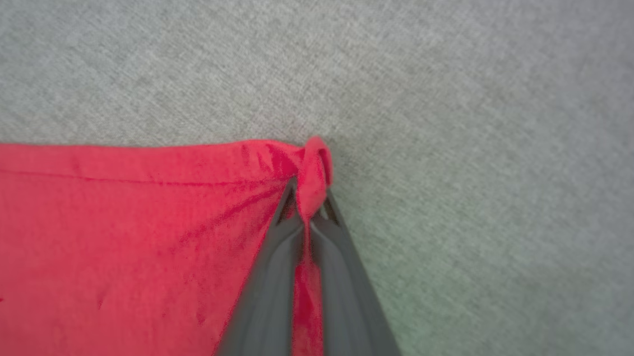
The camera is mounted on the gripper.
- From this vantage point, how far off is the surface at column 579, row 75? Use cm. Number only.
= 10.4
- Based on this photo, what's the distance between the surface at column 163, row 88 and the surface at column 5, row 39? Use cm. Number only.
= 6.1
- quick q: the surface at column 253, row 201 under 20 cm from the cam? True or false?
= True
